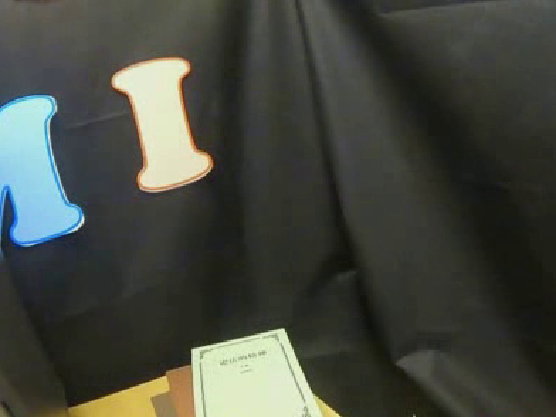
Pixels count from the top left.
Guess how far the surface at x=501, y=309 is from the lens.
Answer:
738 millimeters.
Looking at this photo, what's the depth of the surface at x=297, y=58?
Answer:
913 millimeters.
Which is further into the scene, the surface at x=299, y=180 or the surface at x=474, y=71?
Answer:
The surface at x=299, y=180.
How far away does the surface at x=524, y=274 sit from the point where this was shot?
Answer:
691 millimeters.
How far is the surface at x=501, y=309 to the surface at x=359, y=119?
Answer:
493 millimeters.
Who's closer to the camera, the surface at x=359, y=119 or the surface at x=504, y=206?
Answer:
The surface at x=504, y=206.
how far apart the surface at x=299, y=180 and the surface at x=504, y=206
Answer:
417 millimeters.
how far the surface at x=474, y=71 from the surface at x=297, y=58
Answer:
380 millimeters.
